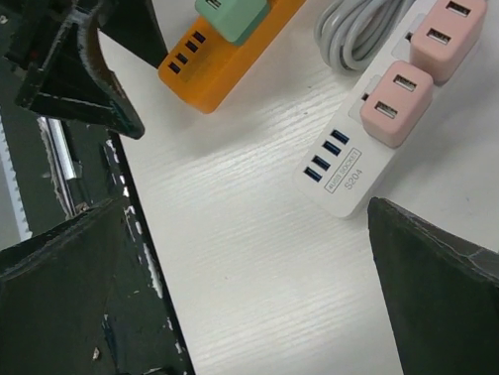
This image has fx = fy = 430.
how much distance between gripper fingers and the green plug at pixel 233,7
about 0.178 m

Compute the distance from the fingertips to the orange socket strip at pixel 204,66.
about 0.206 m

How far sideways must you move the gripper to be aligned with the white power strip at pixel 338,179?
right 0.062 m

So how far away from us is the white power strip at pixel 338,179 in this picture?
about 0.287 m

